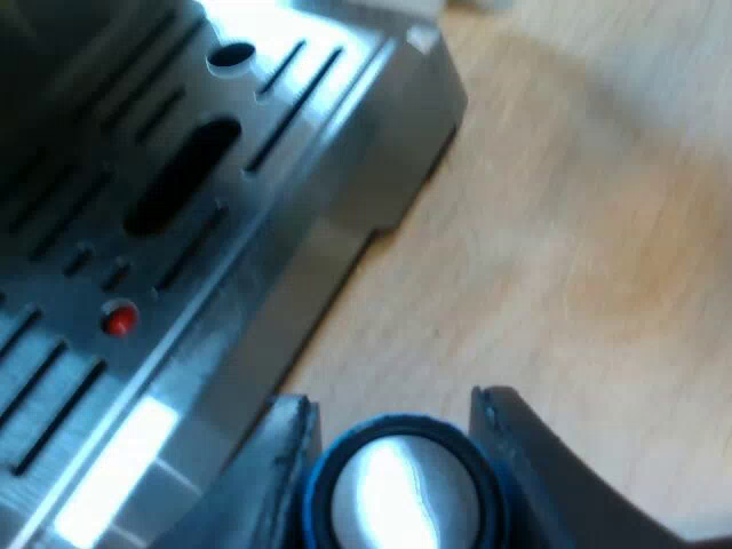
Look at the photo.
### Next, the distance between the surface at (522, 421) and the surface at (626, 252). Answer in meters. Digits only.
0.172

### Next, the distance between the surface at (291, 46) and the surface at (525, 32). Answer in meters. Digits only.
0.128

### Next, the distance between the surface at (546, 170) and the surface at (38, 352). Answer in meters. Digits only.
0.197

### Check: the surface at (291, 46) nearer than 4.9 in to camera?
no

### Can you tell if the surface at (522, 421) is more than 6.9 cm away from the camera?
yes

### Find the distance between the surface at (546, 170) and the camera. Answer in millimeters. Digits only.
282

